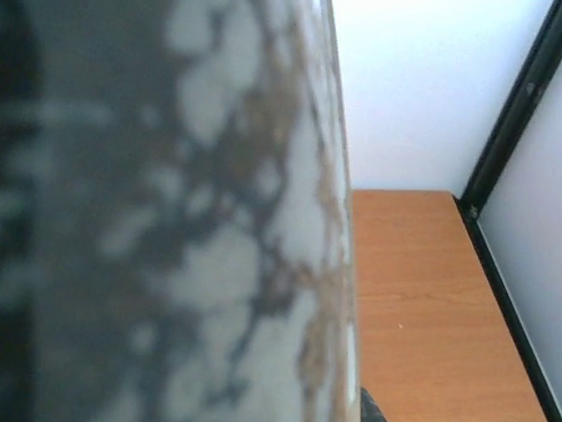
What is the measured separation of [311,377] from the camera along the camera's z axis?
0.207 feet

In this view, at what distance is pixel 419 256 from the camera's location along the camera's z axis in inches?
25.73

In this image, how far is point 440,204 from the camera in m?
0.732

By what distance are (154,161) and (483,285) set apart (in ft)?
2.121

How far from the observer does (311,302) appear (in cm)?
6.5

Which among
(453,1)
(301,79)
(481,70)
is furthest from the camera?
(481,70)

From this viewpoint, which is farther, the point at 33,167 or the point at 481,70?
the point at 481,70

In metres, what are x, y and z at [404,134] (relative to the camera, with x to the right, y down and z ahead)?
(0.172, -0.107, 0.687)

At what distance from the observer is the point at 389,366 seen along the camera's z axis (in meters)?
0.533

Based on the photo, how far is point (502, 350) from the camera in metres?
0.558

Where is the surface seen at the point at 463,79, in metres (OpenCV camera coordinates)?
(0.237, -0.170, 0.635)

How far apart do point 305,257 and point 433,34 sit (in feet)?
1.951

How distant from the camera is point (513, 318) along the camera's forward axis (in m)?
0.637

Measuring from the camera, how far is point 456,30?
0.587 metres

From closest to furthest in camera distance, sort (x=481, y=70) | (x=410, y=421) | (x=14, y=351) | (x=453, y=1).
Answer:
1. (x=14, y=351)
2. (x=410, y=421)
3. (x=453, y=1)
4. (x=481, y=70)

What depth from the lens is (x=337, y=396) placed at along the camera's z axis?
0.222 ft

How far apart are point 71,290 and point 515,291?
0.719 meters

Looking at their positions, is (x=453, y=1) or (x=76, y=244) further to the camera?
(x=453, y=1)

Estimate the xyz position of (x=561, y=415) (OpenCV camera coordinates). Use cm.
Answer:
(33.2, 24.2, 55.3)

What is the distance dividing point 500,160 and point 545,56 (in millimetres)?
157

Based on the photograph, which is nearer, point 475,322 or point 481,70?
point 475,322

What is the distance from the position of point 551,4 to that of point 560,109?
4.78 inches

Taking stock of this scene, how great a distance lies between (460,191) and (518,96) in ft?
0.597
